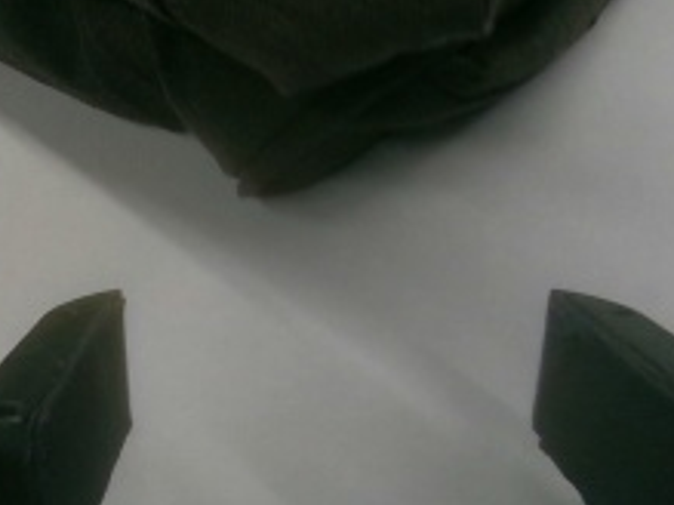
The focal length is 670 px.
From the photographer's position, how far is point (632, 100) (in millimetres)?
167

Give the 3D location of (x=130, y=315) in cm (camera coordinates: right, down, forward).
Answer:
(-4.4, 1.4, 13.9)

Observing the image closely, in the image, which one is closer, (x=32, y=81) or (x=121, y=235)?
(x=121, y=235)

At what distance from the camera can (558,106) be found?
167 millimetres

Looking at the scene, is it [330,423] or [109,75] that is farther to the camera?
[109,75]

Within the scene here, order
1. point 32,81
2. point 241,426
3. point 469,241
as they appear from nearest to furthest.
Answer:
point 241,426
point 469,241
point 32,81

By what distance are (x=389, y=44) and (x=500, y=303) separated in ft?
0.19

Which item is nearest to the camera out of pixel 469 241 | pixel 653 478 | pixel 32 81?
pixel 653 478

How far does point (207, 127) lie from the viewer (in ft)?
0.44

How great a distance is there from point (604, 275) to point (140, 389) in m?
0.10

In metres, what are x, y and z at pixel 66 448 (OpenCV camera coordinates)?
(-0.030, 0.022, 0.070)

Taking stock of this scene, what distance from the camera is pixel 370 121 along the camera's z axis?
0.14 metres

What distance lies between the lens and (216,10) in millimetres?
110

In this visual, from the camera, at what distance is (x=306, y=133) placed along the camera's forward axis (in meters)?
0.13

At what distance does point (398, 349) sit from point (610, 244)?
0.05 metres

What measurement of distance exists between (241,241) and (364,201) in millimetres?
29

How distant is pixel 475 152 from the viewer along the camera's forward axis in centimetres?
16.0

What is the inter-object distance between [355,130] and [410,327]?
0.144 feet

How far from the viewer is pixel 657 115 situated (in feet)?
0.54

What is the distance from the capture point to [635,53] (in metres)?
0.17

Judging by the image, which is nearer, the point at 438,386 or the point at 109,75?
the point at 438,386

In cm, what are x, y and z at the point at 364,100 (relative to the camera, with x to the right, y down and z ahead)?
(0.5, -2.9, 13.3)
